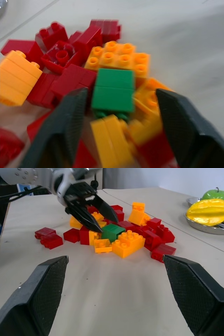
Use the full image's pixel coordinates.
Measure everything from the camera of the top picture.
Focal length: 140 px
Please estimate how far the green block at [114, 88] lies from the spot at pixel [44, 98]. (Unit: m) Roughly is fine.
Somewhere around 0.07 metres.
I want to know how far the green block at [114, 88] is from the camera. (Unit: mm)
I'd estimate 116 millimetres.
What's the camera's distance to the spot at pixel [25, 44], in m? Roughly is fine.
Around 0.15 metres.
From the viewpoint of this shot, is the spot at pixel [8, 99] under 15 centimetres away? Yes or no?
Yes
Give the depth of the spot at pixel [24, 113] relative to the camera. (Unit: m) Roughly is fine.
It's roughly 0.13 metres from the lens.
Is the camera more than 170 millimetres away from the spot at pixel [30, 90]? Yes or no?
No
